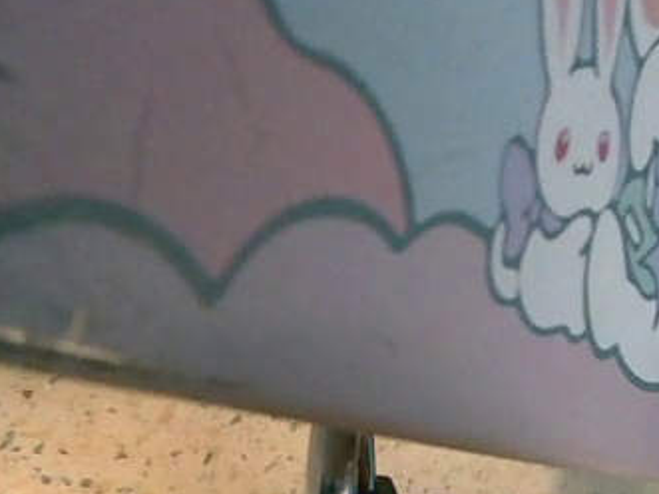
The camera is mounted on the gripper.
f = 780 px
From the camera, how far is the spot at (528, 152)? 6.8 cm
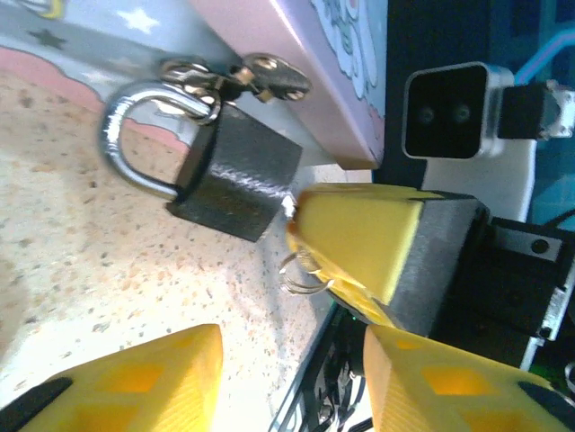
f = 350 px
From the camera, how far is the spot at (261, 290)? 20.7 cm
